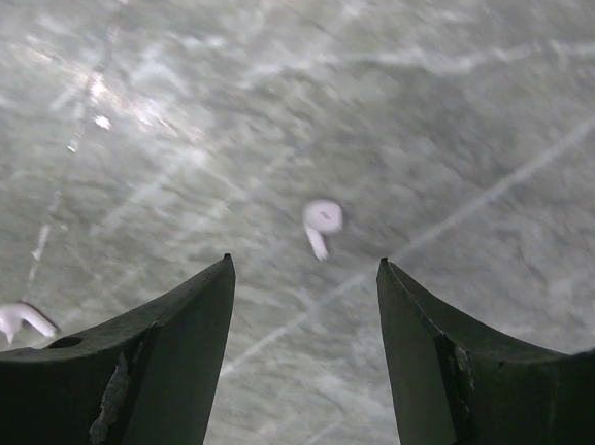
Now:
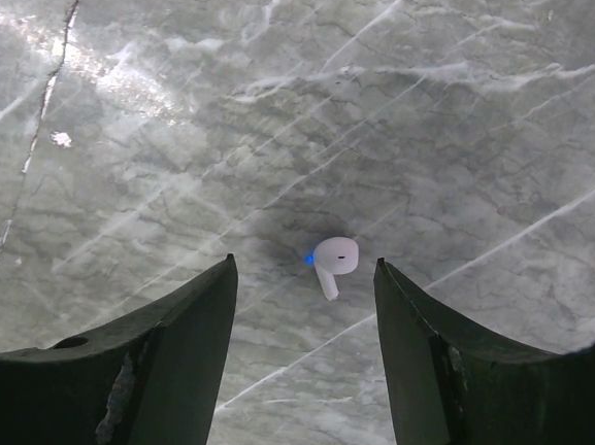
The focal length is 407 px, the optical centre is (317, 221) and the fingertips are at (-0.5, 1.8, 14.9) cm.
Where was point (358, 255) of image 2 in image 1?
[343, 218]
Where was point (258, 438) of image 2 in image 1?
[263, 400]
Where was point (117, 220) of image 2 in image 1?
[142, 190]
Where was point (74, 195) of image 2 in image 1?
[110, 168]
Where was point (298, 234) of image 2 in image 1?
[290, 199]
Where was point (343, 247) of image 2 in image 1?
[330, 210]
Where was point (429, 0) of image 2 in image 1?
[385, 0]
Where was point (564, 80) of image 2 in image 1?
[505, 62]
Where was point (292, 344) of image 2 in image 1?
[290, 304]
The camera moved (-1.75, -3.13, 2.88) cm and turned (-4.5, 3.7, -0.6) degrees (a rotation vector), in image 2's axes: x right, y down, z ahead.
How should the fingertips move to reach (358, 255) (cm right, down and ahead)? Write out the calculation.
Match in image 1: (343, 218)
Lens distortion: small
Corrected for the turn = (343, 218) rotated by (4.5, -3.7, 0.6) degrees = (317, 186)
Disparity in y = 186 - 255 = -69 px
Pixels from centre = 186 - 221 = -35 px
Depth = (focal length · move down - pixels from centre · move ahead) / disparity = (407 · (-3.13) - (-35) · 2.88) / (-69) = (-1273.91 - (-100.8)) / (-69) = -1173.11 / (-69) = 17.0 cm
Right of the camera = (x - centre x) · depth / focal length = (358 - 317) · 17.0 / 407 = 1.7 cm
Down from the camera = (y - centre y) · depth / focal length = (255 - 221) · 17.0 / 407 = 1.4 cm
From the fingertips = (right, down, depth) - fingertips = (1.7, 1.4, 17.0) - (-0.5, 1.8, 14.9) = (2.2, -0.4, 2.1) cm
Between the fingers? no
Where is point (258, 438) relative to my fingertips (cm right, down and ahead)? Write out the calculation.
Match in image 1: (263, 400)
Lens distortion: small
Corrected for the turn = (263, 400) rotated by (4.5, -3.7, 0.6) degrees = (236, 364)
Disparity in y = 364 - 438 = -74 px
Pixels from centre = 364 - 221 = 143 px
Depth = (focal length · move down - pixels from centre · move ahead) / disparity = (407 · (-3.13) - 143 · 2.88) / (-74) = (-1273.91 - 411.84) / (-74) = -1685.75 / (-74) = 22.8 cm
Right of the camera = (x - centre x) · depth / focal length = (258 - 317) · 22.8 / 407 = -3.3 cm
Down from the camera = (y - centre y) · depth / focal length = (438 - 221) · 22.8 / 407 = 12.2 cm
From the fingertips = (right, down, depth) - fingertips = (-3.3, 12.2, 22.8) - (-0.5, 1.8, 14.9) = (-2.8, 10.4, 7.9) cm
Between the fingers? no
